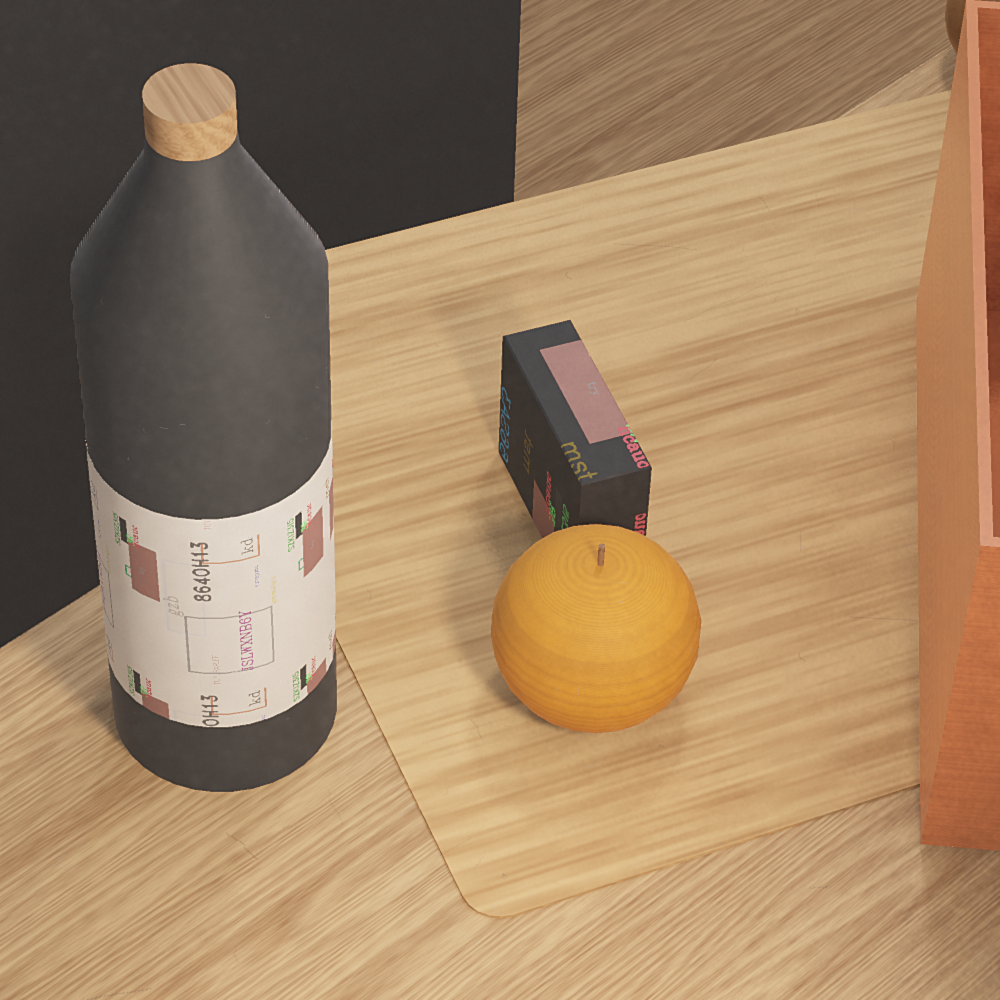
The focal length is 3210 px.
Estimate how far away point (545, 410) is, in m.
1.279
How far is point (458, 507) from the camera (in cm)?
133.7
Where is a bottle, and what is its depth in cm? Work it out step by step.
Position in the image: (209, 450)
Edges: (85, 430), (331, 425)
Size in pixels = √((331 − 85)² + (430 − 425)²) = 246 px
Actual size ≈ 8.6 cm
Distance = focal length × actual size / size in pixels = 3210 × 8.6 / 246 = 112.2 cm
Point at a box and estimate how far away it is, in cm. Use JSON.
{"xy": [568, 435], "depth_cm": 127.0}
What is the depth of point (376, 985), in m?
1.176
